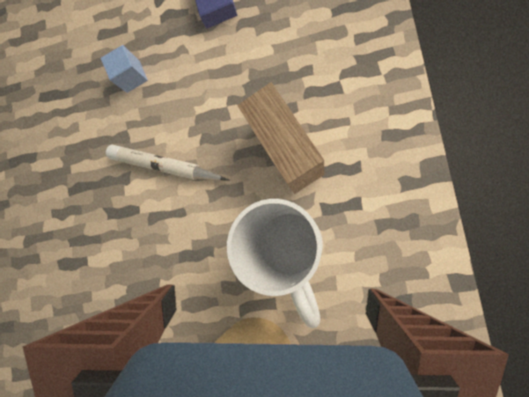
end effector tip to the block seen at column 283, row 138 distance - 14.3 centimeters
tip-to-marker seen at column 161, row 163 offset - Left: 12.2 centimeters, up: 5.5 centimeters, forward: 17.3 centimeters
